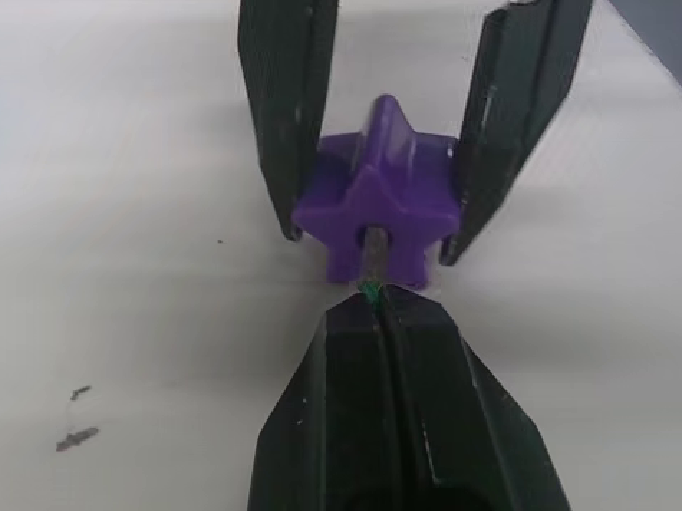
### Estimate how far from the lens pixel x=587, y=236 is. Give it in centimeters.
Pixel x=587, y=236 sits about 13.5 centimeters away.

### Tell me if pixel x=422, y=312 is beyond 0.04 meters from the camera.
Yes.

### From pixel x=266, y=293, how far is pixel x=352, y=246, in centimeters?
roughly 2.3 centimeters

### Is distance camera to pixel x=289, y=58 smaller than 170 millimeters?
Yes.

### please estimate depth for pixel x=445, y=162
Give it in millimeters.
Looks like 115 millimeters.

